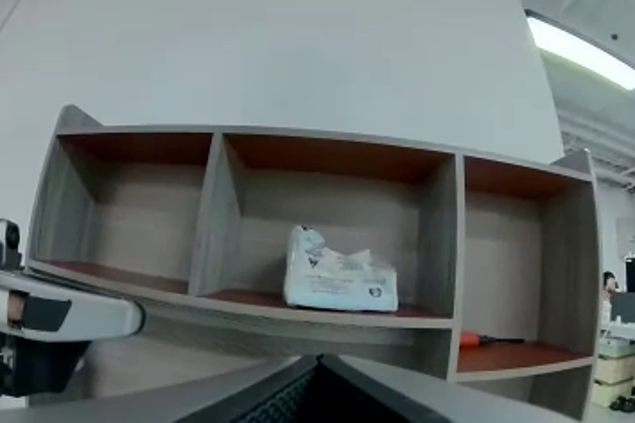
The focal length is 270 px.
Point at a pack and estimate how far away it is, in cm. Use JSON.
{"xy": [339, 273], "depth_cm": 31.9}
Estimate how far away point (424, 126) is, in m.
0.465
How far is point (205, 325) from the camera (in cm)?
40.5
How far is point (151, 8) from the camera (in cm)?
51.3
